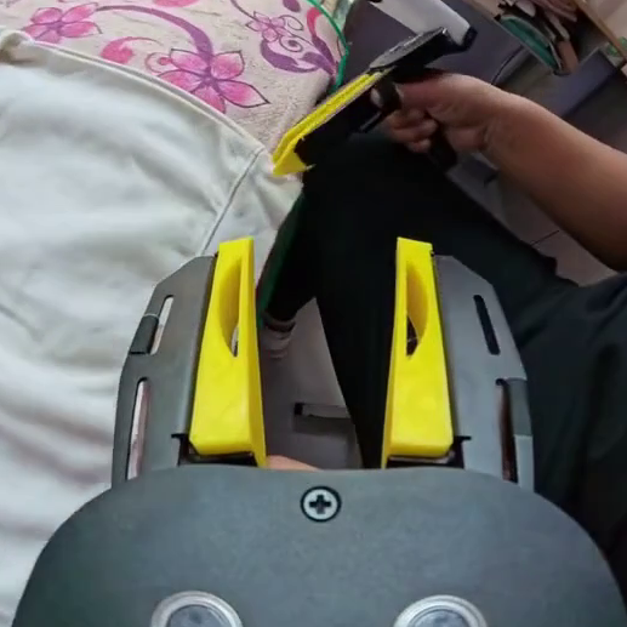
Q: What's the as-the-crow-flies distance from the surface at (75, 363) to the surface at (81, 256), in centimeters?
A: 7.9 centimeters
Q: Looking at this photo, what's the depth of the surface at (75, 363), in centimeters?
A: 21.2 centimeters
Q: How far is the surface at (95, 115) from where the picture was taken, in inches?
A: 9.5 inches
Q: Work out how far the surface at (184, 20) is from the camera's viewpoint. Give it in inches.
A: 12.8 inches
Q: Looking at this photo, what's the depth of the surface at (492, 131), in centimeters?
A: 24.2 centimeters
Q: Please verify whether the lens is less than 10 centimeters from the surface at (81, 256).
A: No
